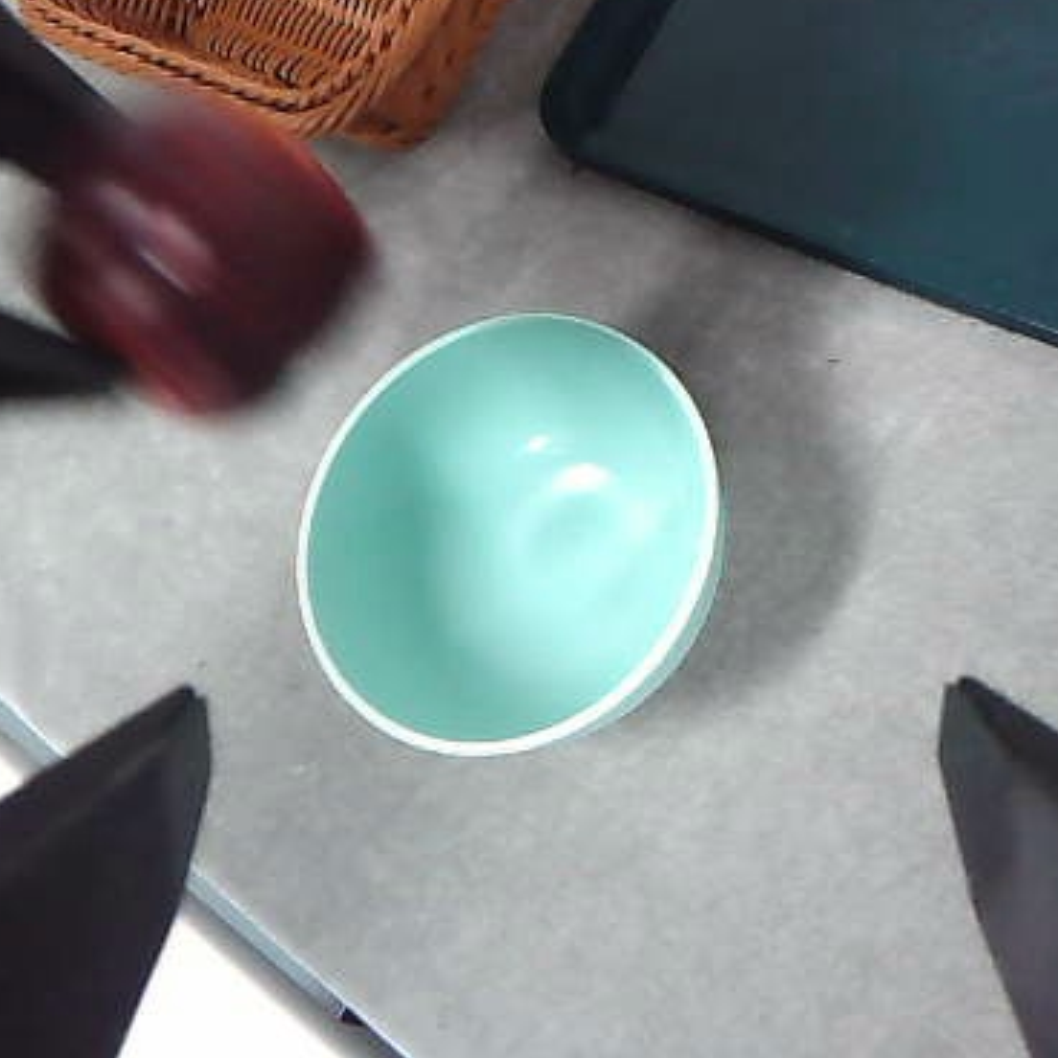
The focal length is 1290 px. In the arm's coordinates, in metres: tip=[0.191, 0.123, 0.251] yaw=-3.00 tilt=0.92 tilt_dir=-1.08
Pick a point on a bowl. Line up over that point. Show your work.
Bowl: pixel (510, 536)
Where the gripper would land: (962, 947)
Gap right in the image ≈ -0.117 m
Gap up in the image ≈ 0.118 m
Image right, in the arm's axes = (cos(yaw), sin(yaw)) = (cos(-3.00), sin(-3.00)) = (-0.990, -0.141)
Image up, in the arm's axes = (-sin(yaw), cos(yaw)) = (0.141, -0.990)
Move = gap right × image right + gap up × image up = -0.117 × (-0.990, -0.141) + 0.118 × (0.141, -0.990) = (0.132, -0.100) m
Target = tip + move = (0.191, 0.123) + (0.132, -0.100) = (0.323, 0.023) m
Distance to move = √(0.132² + (-0.100)²) = 0.166 m
Lined up already (within 0.02 m)? 0.166 ≥ 0.02, so no
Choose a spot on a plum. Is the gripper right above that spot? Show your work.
Plum: pixel (199, 257)
Where the gripper would land: (962, 947)
Gap right in the image ≈ -0.071 m
Gap up in the image ≈ 0.082 m
Image right, in the arm's axes = (cos(yaw), sin(yaw)) = (cos(-3.00), sin(-3.00)) = (-0.990, -0.141)
Image up, in the arm's axes = (-sin(yaw), cos(yaw)) = (0.141, -0.990)
Move = gap right × image right + gap up × image up = -0.071 × (-0.990, -0.141) + 0.082 × (0.141, -0.990) = (0.082, -0.071) m
Target = tip + move = (0.191, 0.123) + (0.082, -0.071) = (0.273, 0.052) m
Distance to move = √(0.082² + (-0.071)²) = 0.108 m
Lined up (within 0.02 m)? 0.108 ≥ 0.02, so no
